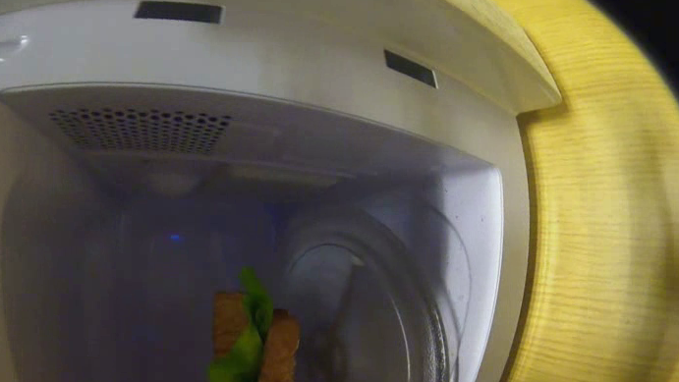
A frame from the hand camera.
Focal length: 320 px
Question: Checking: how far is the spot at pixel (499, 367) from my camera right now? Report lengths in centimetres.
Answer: 12.5 cm

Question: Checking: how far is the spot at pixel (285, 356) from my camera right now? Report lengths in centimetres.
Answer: 9.5 cm

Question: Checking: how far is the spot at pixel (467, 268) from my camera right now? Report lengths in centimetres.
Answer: 13.7 cm

